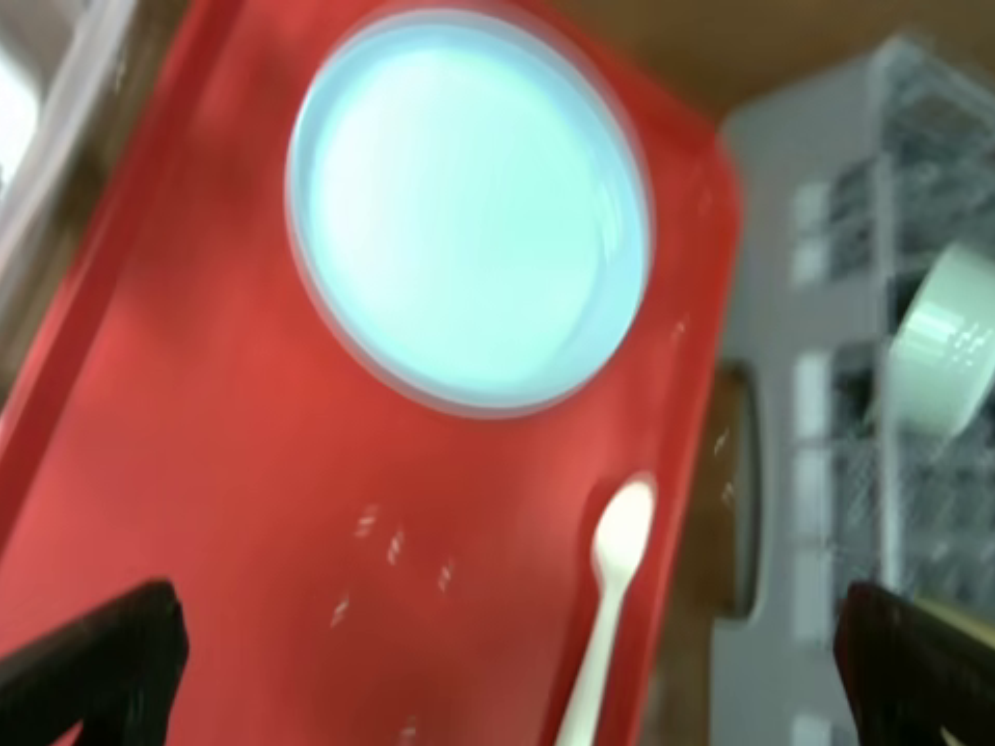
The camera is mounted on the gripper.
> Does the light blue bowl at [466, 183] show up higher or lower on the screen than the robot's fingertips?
Higher
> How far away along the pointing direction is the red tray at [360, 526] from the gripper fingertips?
About 161 millimeters
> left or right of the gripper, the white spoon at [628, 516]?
Right
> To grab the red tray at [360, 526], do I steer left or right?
Left
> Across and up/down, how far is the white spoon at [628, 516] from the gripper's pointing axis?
Right 59 millimeters, down 148 millimeters
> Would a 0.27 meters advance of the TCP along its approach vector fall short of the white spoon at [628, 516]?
No
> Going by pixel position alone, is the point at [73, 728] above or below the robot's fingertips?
Below
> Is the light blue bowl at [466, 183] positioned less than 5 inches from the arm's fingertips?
No
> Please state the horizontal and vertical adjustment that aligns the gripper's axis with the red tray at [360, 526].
Left 67 millimeters, down 114 millimeters
